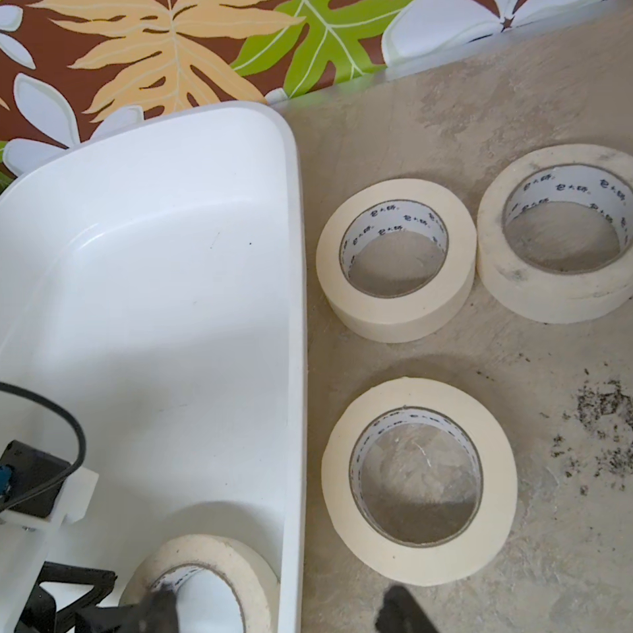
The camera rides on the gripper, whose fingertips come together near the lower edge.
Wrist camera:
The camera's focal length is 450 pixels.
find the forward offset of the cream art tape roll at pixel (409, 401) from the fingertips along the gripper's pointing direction Around 19.1 cm forward.
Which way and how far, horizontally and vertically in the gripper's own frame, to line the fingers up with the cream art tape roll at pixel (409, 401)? It's 8.9 cm right and 6.6 cm down.
